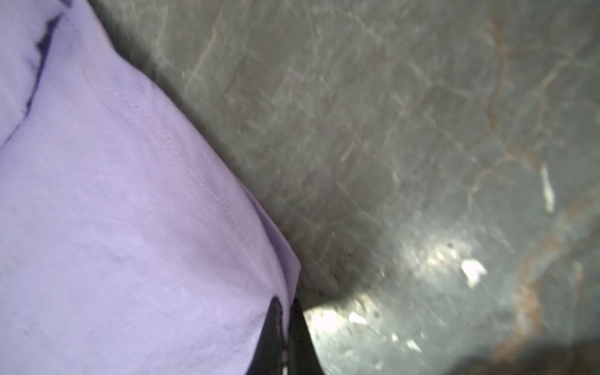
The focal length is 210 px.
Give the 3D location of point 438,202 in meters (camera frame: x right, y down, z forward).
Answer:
(0.054, 0.005, 0.075)

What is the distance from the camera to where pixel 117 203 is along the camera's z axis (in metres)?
0.102

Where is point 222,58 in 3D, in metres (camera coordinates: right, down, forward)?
(-0.025, -0.048, 0.082)

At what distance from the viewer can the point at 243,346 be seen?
104 mm

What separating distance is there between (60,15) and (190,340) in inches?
6.05

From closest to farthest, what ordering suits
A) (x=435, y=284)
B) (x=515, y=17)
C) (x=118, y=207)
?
(x=515, y=17), (x=435, y=284), (x=118, y=207)

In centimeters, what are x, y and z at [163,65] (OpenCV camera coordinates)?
(-5.1, -4.8, 8.8)

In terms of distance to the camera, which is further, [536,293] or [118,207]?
[118,207]

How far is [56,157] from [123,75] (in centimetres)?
5.8

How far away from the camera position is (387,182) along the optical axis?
0.077 m

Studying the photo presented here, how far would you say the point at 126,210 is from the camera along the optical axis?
0.334ft

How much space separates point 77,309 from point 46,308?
29 millimetres

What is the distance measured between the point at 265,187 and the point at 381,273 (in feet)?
0.189

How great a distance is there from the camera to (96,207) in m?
0.106

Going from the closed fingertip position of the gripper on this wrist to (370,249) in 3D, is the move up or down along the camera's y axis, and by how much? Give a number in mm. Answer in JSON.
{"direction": "up", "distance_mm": 27}

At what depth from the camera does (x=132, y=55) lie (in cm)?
9.0

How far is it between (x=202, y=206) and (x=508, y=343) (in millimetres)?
131

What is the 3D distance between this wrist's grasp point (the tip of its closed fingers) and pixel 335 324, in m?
0.024

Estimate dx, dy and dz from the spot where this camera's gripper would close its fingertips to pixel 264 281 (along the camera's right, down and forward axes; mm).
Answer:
(-9, -11, 1)

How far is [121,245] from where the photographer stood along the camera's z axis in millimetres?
107

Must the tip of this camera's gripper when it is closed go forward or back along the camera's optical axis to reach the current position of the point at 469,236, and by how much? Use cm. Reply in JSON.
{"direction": "back", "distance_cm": 2.0}

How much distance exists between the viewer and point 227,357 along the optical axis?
0.107m

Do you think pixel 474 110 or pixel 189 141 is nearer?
pixel 474 110

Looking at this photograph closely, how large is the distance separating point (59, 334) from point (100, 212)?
0.324 ft

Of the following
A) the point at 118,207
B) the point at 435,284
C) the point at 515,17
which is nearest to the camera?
the point at 515,17

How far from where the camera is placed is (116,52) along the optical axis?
91 mm

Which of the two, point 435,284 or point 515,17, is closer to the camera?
point 515,17
